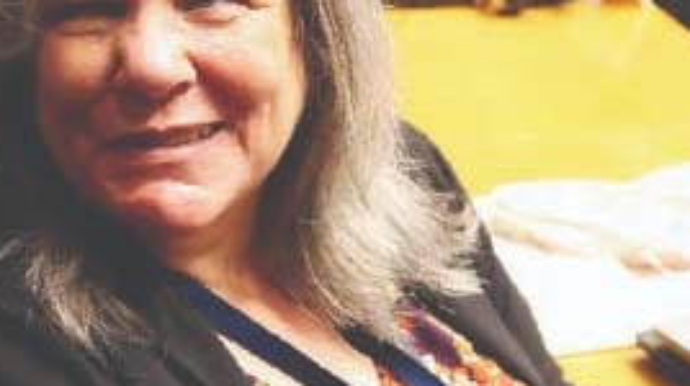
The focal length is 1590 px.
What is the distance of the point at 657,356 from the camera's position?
1.63 metres

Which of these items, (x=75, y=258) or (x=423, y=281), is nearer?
(x=75, y=258)

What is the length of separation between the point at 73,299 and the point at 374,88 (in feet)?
1.04

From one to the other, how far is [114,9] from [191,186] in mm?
134

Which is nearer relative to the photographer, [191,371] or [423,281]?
[191,371]

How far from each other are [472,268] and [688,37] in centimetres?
141

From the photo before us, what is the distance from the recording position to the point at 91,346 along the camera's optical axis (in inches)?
41.3

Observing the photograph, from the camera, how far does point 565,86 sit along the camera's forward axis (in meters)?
2.47

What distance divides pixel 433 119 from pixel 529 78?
0.24 metres

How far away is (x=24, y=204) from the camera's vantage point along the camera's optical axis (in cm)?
113

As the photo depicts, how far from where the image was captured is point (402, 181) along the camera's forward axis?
1.40 m

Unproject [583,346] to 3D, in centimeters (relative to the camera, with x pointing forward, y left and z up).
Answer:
(168, -25, -16)

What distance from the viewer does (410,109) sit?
2.40 metres

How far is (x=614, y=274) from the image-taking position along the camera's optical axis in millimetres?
1820

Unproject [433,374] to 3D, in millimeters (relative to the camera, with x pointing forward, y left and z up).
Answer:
(1293, -72, -148)

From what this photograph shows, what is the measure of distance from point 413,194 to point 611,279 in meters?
0.48

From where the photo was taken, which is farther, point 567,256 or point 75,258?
point 567,256

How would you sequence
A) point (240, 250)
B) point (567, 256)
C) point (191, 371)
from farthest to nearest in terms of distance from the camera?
point (567, 256) > point (240, 250) > point (191, 371)

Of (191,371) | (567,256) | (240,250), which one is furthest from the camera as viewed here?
(567,256)

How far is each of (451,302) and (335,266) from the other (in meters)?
0.15

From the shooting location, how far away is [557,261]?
1.86 meters

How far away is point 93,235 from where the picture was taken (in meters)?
1.14

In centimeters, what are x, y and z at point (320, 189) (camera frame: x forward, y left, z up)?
(129, 2, 0)
